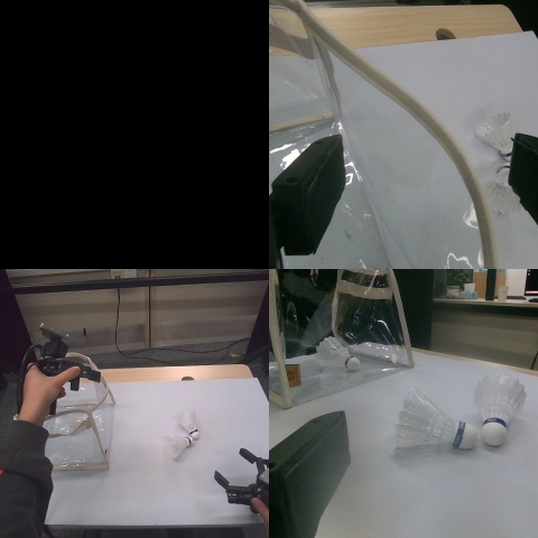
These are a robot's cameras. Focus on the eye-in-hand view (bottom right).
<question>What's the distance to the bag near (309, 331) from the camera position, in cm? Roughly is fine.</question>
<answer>It's roughly 37 cm from the lens.</answer>
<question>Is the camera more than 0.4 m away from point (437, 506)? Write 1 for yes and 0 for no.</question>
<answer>0</answer>
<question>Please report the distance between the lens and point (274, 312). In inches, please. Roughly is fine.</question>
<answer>12 in, roughly.</answer>
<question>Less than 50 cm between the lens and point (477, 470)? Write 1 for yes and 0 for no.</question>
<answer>1</answer>
